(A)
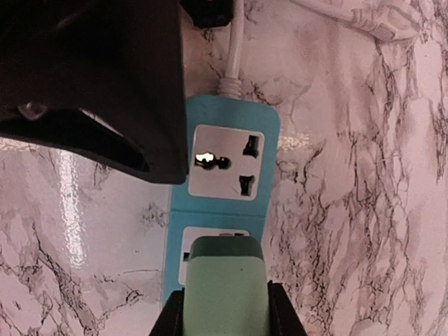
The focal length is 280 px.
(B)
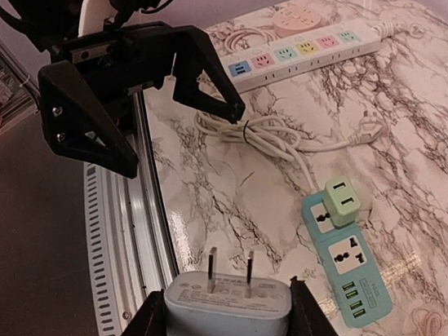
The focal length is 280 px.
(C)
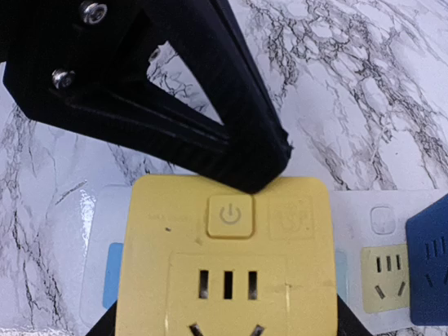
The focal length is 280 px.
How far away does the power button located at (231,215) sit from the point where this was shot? 2.9 inches
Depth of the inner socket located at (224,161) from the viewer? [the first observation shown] 5.2 inches
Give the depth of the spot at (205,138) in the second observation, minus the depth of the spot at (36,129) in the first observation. 14.5 inches
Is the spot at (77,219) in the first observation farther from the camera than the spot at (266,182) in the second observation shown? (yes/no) no
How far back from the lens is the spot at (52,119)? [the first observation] 2.6 inches
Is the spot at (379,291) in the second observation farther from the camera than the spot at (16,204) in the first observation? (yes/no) yes
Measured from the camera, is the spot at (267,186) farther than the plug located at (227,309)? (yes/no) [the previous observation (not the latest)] yes
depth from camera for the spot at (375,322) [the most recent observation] 4.3 inches
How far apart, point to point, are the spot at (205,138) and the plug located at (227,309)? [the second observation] 14.4 inches
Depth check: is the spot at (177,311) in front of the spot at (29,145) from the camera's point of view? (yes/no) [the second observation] yes
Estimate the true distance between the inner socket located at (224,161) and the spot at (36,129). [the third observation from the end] 3.4 inches
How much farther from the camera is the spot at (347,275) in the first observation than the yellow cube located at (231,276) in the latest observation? 5.0 inches
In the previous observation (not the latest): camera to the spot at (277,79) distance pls 17.8 inches
